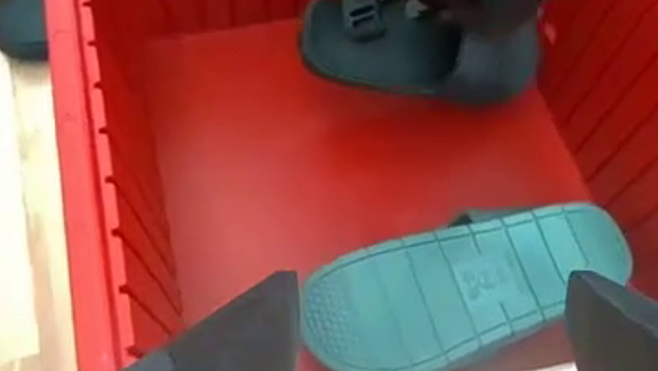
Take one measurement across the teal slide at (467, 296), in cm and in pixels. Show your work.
Physical size ≈ 9.5 cm
Opposite edges: (444, 229), (487, 355)
Size in the image = √((487 - 444)² + (355 - 229)²) = 133 px
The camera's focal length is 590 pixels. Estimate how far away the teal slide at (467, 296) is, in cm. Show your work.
Distance = focal length · physical size / size in the image = 590 · 9.5 / 133 = 42.1 cm
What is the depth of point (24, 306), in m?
0.47
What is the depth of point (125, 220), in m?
0.33
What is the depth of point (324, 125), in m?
0.57
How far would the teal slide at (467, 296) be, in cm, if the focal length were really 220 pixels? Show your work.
Distance = focal length · physical size / size in the image = 220 · 9.5 / 133 = 15.7 cm
